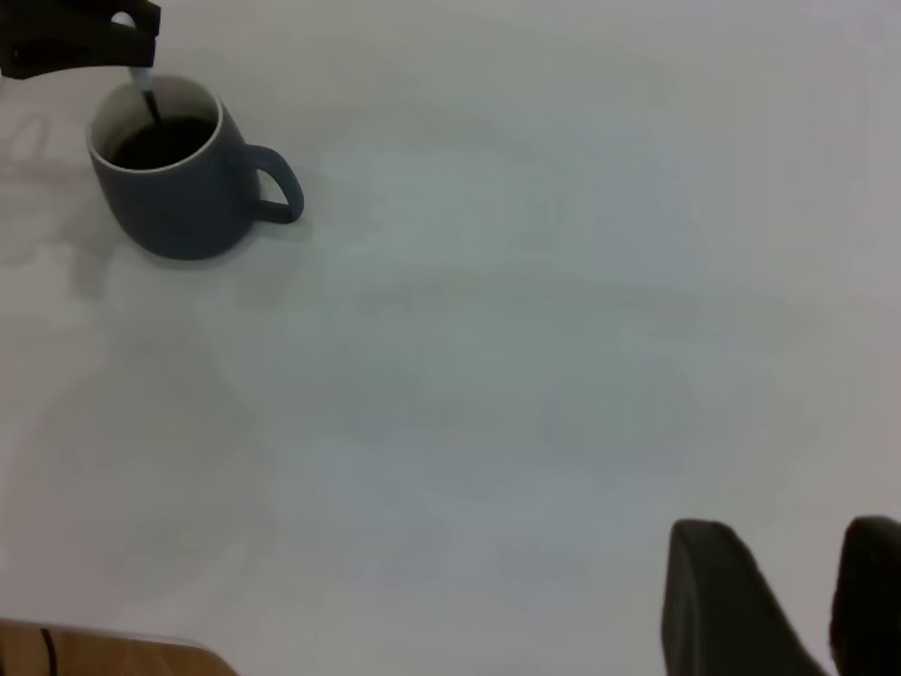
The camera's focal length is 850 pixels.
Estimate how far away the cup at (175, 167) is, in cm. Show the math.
Actual size ≈ 9.3 cm
Endpoints: (107, 198), (241, 138)
Size in the image = √((241 − 107)² + (198 − 138)²) = 147 px
Distance from the camera = focal length × actual size / size in the image = 850 × 9.3 / 147 = 53.8 cm
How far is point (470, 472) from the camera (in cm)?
50.9
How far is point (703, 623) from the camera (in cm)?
9.6
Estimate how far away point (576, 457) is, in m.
0.51
